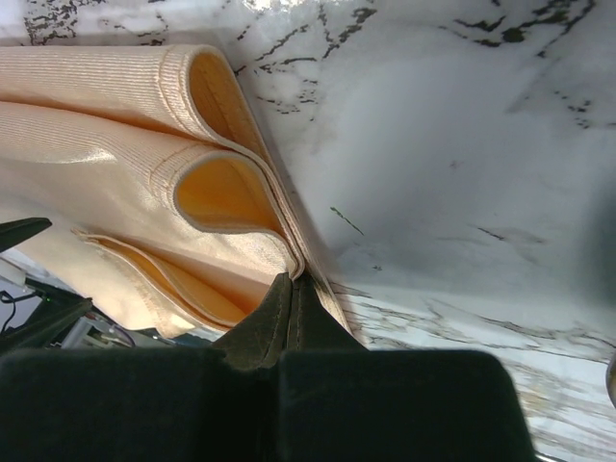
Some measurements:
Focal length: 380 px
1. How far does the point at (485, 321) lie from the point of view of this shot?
approx. 12.6 cm
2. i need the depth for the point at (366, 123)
approx. 7.4 cm
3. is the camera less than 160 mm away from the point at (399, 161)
yep
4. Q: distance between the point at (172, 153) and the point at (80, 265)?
approx. 23.9 cm
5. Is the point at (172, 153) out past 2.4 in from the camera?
yep
